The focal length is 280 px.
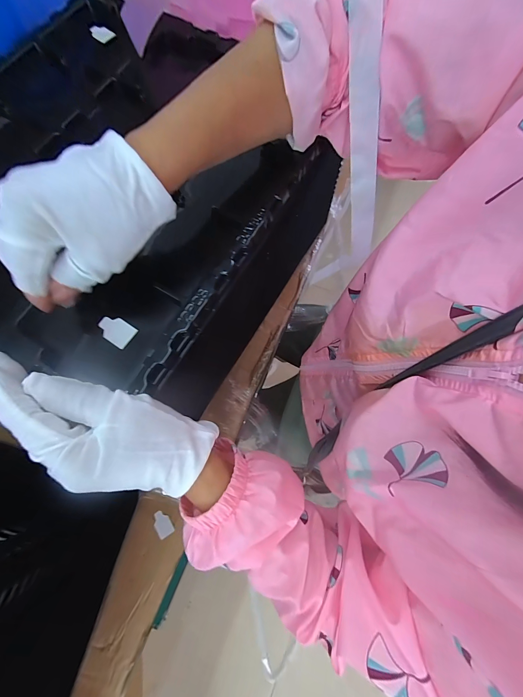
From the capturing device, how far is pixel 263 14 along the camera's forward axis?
17.6cm

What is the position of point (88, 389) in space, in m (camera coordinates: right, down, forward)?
(-0.106, 0.025, 0.174)

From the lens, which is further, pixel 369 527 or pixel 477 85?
pixel 369 527

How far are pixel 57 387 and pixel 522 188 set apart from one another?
289 millimetres

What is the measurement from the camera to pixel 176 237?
28.1 cm

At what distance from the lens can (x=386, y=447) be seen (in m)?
0.215

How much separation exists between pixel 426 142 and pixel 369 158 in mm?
40

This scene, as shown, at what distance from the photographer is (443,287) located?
0.625 feet

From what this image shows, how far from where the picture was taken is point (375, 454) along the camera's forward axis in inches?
8.63

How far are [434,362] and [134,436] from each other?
21.6 centimetres

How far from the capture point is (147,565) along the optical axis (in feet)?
1.028

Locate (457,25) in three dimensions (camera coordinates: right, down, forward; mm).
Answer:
(105, -173, 152)

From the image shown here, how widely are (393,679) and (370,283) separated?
0.889 ft

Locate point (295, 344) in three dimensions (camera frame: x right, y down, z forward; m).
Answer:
(0.075, -0.009, 0.634)

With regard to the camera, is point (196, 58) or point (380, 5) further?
point (196, 58)

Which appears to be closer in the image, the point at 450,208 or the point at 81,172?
the point at 81,172

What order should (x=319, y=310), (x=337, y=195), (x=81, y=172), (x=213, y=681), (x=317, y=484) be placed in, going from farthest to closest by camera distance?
(x=213, y=681), (x=319, y=310), (x=317, y=484), (x=337, y=195), (x=81, y=172)

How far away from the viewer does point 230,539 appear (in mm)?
190

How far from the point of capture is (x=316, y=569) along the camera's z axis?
8.81 inches

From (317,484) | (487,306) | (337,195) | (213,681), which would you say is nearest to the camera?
(487,306)

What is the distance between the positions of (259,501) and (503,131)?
26.2 cm

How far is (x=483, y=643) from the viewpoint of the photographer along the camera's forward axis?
0.133 m

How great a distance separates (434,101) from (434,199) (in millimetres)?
55
